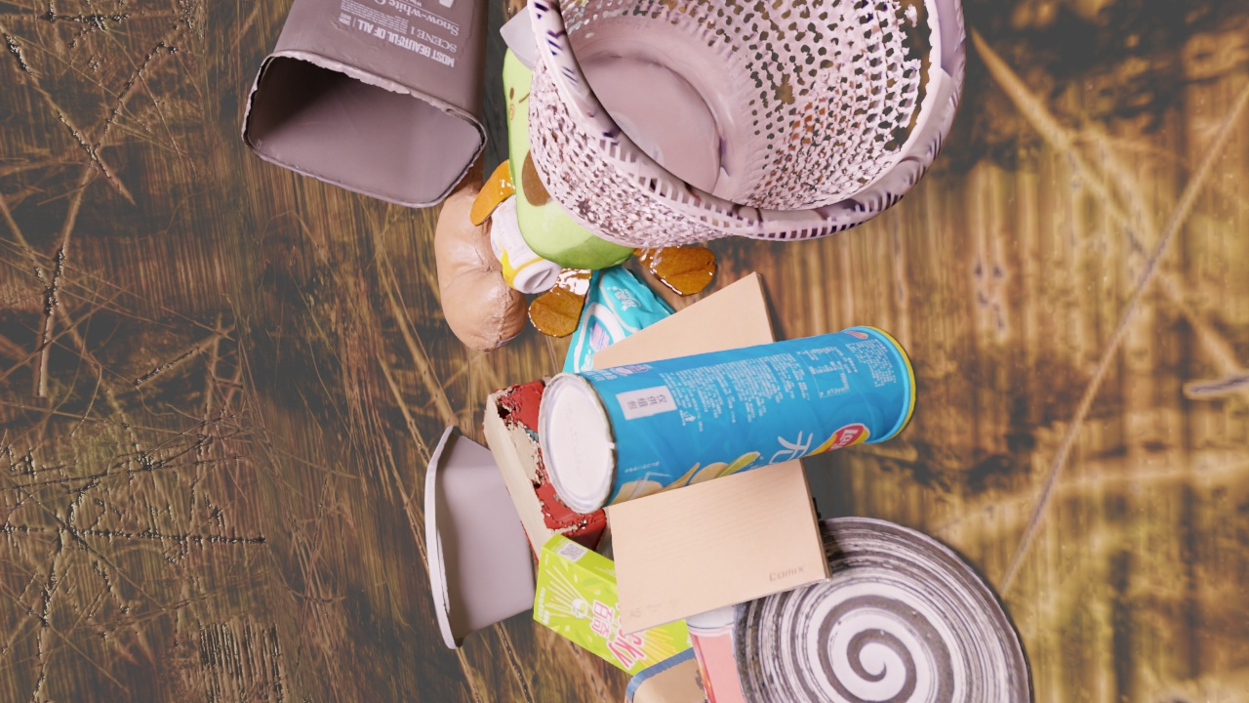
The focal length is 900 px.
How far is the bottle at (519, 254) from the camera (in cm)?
83.4
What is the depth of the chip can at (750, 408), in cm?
48.7
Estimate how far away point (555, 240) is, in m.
0.634
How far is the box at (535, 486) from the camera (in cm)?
84.8
